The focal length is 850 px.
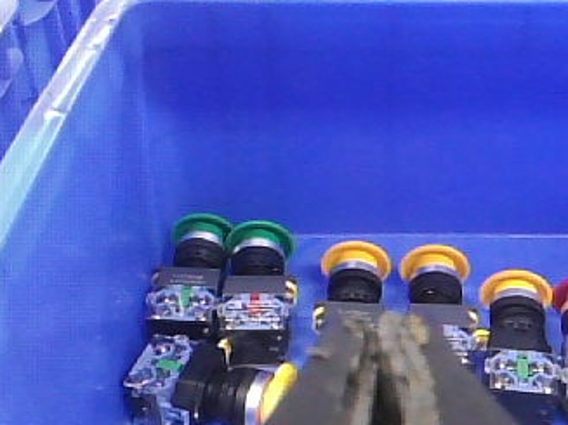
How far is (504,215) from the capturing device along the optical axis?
509 millimetres

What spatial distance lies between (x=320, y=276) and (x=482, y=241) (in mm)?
103

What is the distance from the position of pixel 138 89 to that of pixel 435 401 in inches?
14.97

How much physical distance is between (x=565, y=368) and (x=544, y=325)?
3.1 centimetres

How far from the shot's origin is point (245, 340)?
1.433 ft

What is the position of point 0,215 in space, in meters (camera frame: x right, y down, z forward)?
(-0.096, 0.001, 0.305)

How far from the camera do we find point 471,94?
45.8cm

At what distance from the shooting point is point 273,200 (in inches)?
20.20

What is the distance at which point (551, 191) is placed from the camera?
495 mm

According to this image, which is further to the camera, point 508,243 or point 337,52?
point 508,243

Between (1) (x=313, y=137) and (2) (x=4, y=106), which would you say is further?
(1) (x=313, y=137)

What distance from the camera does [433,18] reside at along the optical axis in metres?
0.43

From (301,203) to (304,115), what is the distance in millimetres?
63

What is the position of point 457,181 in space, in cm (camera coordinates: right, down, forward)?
(10.2, -1.8, 49.5)

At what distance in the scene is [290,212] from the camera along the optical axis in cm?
51.8

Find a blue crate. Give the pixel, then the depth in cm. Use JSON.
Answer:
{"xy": [25, 209], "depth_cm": 31.3}

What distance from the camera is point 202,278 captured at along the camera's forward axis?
18.15 inches

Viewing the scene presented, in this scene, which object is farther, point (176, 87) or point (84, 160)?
point (176, 87)
